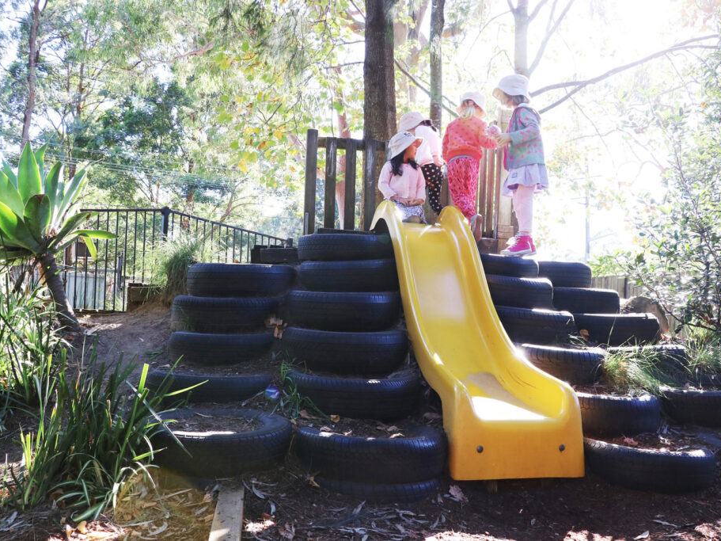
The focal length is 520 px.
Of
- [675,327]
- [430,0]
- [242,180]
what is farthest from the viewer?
[242,180]

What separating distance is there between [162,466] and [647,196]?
5684mm

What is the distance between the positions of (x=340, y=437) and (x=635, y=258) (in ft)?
13.5

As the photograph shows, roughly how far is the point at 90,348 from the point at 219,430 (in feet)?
6.94

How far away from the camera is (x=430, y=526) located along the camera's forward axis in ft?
7.89

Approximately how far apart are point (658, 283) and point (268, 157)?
8283 mm

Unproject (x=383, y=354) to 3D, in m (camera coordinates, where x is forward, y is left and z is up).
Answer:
(3.45, -0.15, -0.56)

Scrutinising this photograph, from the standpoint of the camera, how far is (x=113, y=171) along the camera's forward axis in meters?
20.4

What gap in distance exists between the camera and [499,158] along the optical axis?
6.03m

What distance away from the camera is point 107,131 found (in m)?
20.1

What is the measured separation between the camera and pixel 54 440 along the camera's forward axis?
2.22m

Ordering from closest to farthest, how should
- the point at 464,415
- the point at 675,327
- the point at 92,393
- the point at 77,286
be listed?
the point at 92,393 → the point at 464,415 → the point at 675,327 → the point at 77,286

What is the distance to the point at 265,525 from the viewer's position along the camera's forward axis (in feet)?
7.37

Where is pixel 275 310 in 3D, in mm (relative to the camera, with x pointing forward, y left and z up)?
(4119, 668, -312)

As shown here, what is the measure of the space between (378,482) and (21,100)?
2327cm

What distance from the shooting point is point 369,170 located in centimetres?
578

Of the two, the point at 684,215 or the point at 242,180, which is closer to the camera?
the point at 684,215

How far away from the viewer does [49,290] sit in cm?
435

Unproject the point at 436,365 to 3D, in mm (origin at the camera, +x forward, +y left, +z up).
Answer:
(3262, -476, -595)

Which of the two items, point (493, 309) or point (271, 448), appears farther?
point (493, 309)

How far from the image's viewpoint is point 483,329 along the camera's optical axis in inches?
148

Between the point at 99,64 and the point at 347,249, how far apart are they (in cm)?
2011

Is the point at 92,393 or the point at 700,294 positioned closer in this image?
the point at 92,393
